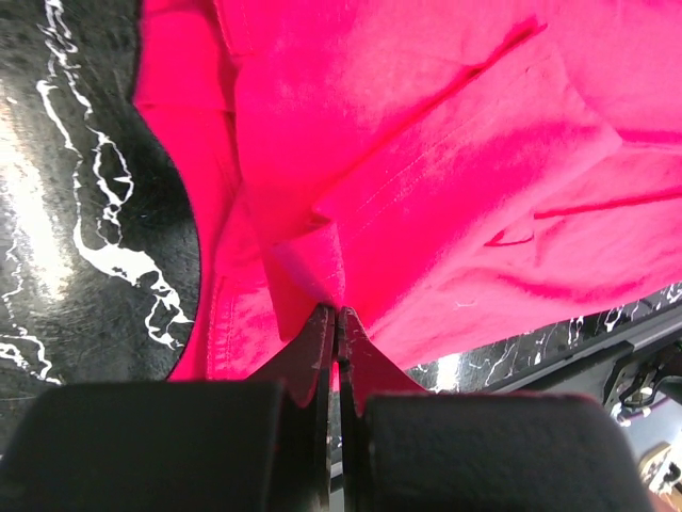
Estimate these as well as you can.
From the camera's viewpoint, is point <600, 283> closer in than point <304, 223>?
No

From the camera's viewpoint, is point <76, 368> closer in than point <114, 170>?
No

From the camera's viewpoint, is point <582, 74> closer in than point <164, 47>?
No

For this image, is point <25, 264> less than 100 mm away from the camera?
No

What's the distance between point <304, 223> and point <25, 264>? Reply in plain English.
It's about 105 mm.

